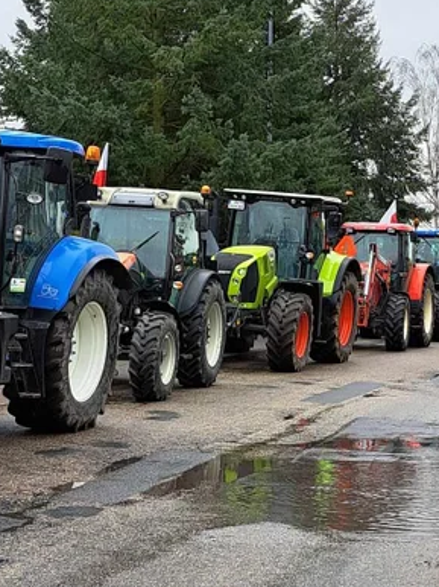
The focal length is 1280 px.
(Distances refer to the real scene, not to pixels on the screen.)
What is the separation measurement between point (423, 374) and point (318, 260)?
2537 millimetres

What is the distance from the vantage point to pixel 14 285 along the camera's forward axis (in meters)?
11.5

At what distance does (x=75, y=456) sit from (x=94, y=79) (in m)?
20.8

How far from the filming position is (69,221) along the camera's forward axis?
12.4 meters

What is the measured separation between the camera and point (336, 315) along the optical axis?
20661mm

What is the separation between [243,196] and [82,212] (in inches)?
320

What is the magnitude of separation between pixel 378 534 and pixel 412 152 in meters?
46.4

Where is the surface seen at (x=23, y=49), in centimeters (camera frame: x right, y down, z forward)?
(-491, -611, 3208)

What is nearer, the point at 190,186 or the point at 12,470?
the point at 12,470

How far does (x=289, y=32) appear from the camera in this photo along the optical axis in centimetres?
3570

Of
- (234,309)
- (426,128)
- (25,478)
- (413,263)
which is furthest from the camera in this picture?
(426,128)

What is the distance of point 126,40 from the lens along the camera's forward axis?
29521 mm

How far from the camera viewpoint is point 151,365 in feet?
46.3

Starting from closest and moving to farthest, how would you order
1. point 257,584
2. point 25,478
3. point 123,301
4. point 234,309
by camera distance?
point 257,584 → point 25,478 → point 123,301 → point 234,309

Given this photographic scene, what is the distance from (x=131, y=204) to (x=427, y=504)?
25.1 ft

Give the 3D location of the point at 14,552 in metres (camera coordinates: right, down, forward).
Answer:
(-1.17, 1.48, 7.36)

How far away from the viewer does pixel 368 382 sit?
18.2 metres

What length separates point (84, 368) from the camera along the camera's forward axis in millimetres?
12348

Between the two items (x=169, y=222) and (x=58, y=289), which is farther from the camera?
(x=169, y=222)

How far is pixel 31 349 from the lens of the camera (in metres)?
11.3

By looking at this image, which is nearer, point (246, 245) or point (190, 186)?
point (246, 245)

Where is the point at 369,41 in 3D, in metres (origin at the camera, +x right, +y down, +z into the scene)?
(6.32, -10.56, 53.33)

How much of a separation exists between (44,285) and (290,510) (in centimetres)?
367
